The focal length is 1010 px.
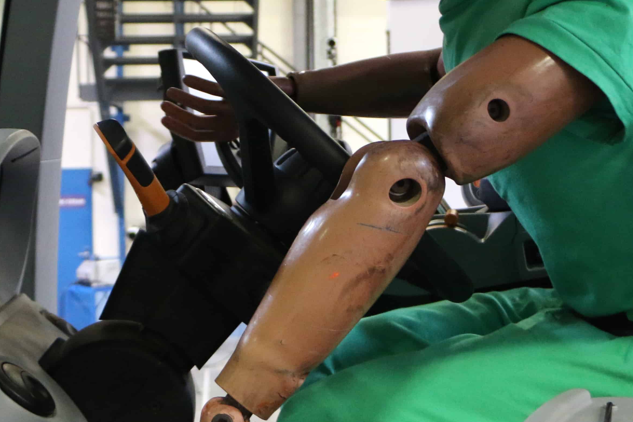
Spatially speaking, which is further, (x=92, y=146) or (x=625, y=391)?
(x=92, y=146)

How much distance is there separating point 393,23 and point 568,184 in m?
4.14

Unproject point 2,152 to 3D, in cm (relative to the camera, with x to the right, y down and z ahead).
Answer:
(-29, -5, 95)

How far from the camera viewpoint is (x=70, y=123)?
9.40m

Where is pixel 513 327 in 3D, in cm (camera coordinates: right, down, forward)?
(23, 14, 119)

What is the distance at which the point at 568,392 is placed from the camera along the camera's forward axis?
93 cm

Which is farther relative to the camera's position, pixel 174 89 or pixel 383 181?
pixel 174 89

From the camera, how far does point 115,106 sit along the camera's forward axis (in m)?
8.77

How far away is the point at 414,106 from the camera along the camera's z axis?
67.5 inches

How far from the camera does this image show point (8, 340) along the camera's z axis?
3.42 ft

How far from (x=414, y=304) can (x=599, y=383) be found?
0.84 meters

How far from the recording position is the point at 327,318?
886 mm

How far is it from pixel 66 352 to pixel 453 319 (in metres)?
0.53

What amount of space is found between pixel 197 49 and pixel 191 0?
7459 millimetres

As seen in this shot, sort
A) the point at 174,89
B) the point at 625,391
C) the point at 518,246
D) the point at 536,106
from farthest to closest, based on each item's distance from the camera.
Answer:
the point at 518,246, the point at 174,89, the point at 625,391, the point at 536,106

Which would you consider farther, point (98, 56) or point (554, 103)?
point (98, 56)

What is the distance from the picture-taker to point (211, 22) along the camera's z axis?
28.8 ft

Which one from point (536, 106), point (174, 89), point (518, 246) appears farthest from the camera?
point (518, 246)

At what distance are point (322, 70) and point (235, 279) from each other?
71 centimetres

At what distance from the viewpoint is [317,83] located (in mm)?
1693

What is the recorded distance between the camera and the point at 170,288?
3.69 feet

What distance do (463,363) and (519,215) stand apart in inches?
9.6

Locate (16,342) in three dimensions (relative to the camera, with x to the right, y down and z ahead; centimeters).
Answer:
(-31, 13, 105)
